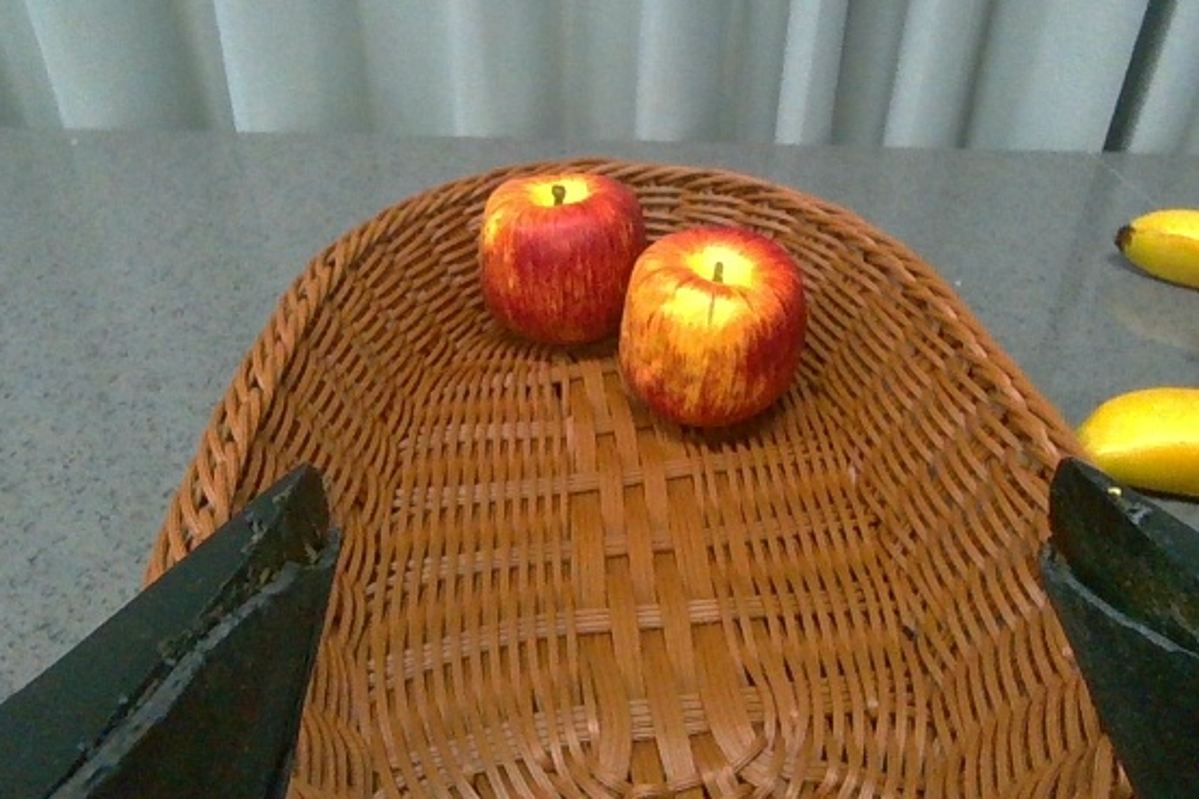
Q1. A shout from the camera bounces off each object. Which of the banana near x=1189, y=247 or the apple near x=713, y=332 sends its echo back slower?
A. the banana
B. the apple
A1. A.

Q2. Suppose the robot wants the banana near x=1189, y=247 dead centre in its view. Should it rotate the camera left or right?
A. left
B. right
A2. B.

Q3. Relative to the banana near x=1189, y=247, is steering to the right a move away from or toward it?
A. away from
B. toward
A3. B.

